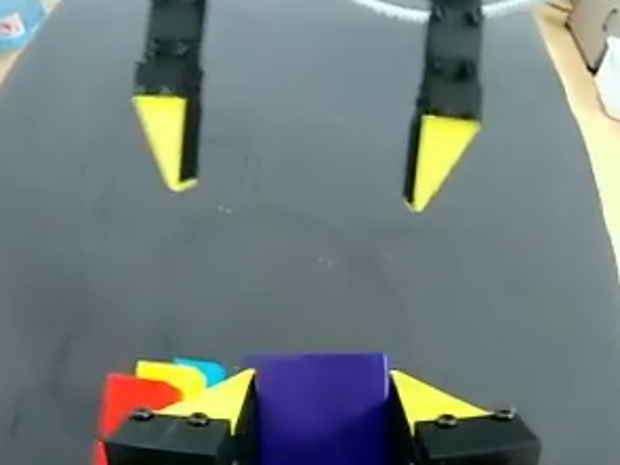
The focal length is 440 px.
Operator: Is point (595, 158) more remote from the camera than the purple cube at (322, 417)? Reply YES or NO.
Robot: YES
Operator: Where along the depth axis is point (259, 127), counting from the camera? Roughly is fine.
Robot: 40 cm
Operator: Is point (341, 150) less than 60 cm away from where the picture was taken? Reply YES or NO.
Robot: YES
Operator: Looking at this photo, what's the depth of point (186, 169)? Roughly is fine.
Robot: 17 cm
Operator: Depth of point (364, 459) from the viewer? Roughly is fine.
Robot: 9 cm
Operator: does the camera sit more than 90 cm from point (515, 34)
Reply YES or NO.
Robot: NO
